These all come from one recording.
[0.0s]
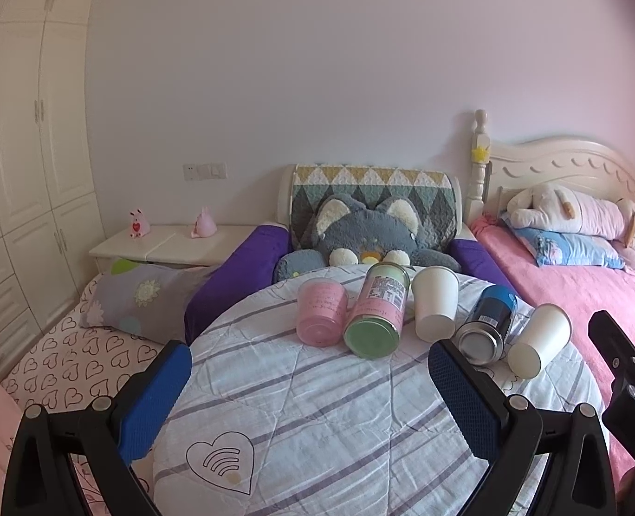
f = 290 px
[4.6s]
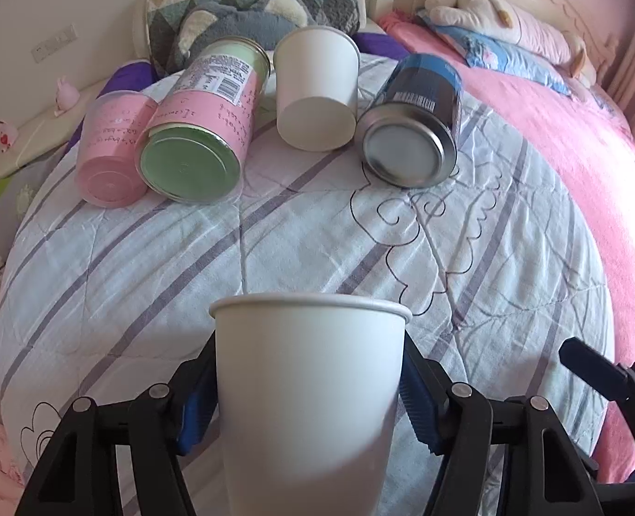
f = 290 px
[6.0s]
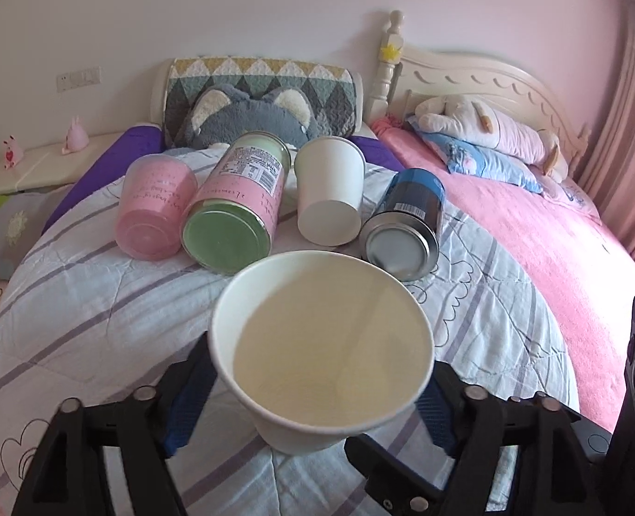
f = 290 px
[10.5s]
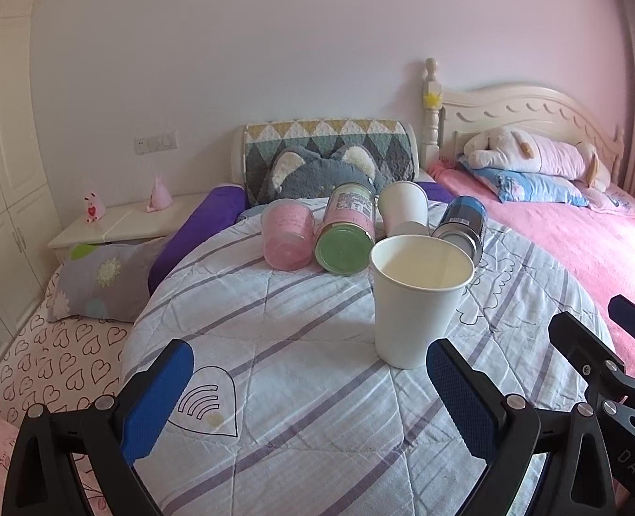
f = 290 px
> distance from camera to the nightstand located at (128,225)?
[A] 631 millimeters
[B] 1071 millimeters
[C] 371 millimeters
[B]
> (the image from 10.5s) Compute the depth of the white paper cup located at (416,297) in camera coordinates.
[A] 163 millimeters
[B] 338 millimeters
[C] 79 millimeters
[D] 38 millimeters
[A]
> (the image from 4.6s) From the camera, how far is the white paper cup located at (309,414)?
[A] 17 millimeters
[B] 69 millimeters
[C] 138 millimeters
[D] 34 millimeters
[B]
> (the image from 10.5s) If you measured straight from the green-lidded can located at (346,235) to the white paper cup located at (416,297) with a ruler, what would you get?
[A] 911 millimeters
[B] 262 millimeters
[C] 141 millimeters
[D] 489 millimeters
[C]
